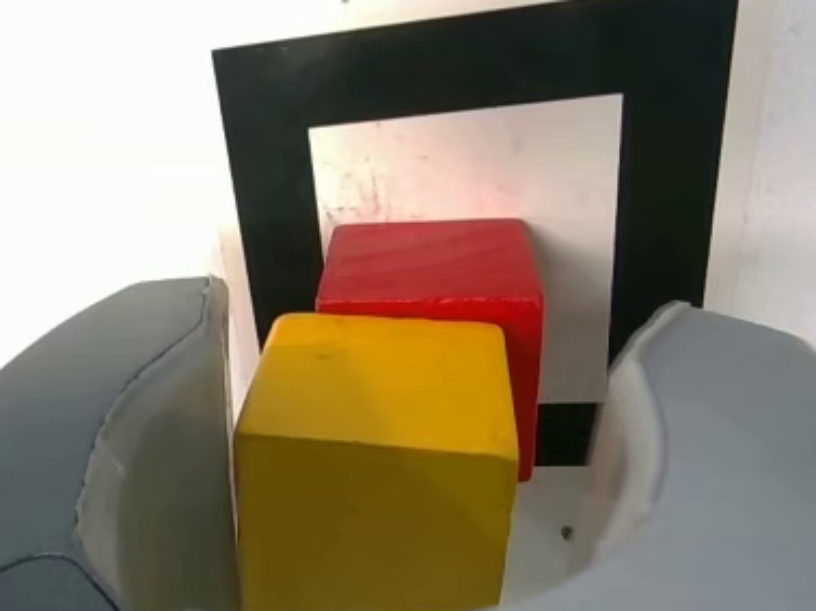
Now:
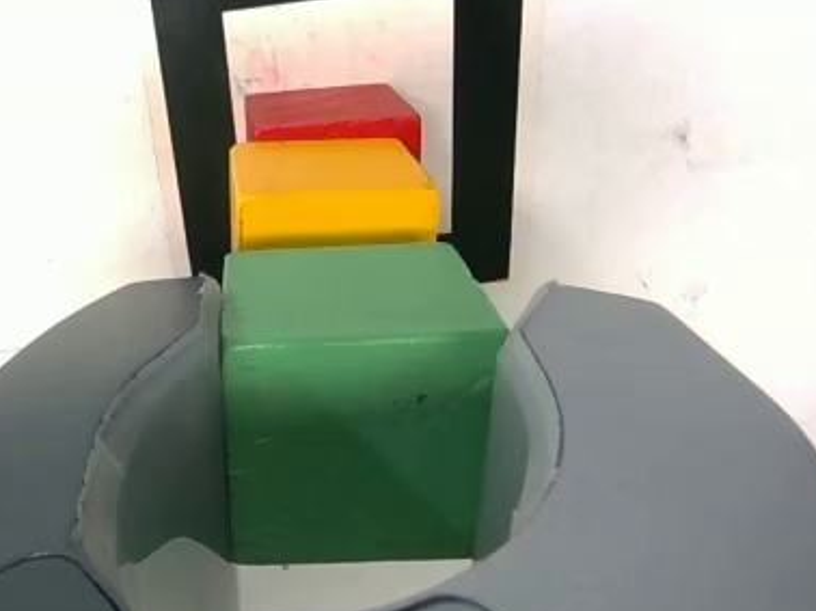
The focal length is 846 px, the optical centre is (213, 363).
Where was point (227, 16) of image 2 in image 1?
[315, 133]
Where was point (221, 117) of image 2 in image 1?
[307, 249]
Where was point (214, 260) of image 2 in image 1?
hidden
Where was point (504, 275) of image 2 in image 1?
hidden
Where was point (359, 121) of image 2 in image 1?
[455, 300]
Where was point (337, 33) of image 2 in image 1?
[457, 155]
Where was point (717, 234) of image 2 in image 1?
out of view
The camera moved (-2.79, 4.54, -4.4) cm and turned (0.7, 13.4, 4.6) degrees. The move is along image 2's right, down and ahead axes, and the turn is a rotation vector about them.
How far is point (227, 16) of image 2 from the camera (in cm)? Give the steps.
Match in image 1: (315, 133)
Lens distortion: small
With the camera's turn undone = (315, 133) rotated by (-0.7, -13.4, -4.6) degrees = (98, 144)
Disparity in x = 98 - 227 = -129 px
Pixels from centre = 98 - 213 = -115 px
Depth = (focal length * move right - pixels from centre * move ahead) / disparity = (846 * (-2.79) - (-115) * (-4.4)) / (-129) = (-2360.34 - 506) / (-129) = -2866.34 / (-129) = 22.2 cm
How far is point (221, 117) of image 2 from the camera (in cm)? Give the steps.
Match in image 1: (307, 249)
Lens distortion: small
With the camera's turn undone = (307, 249) rotated by (-0.7, -13.4, -4.6) degrees = (99, 260)
Disparity in y = 260 - 117 = 143 px
Pixels from centre = 260 - 363 = -103 px
Depth = (focal length * move down - pixels from centre * move ahead) / disparity = (846 * 4.54 - (-103) * (-4.4)) / 143 = (3840.84 - 453.2) / 143 = 3387.64 / 143 = 23.7 cm
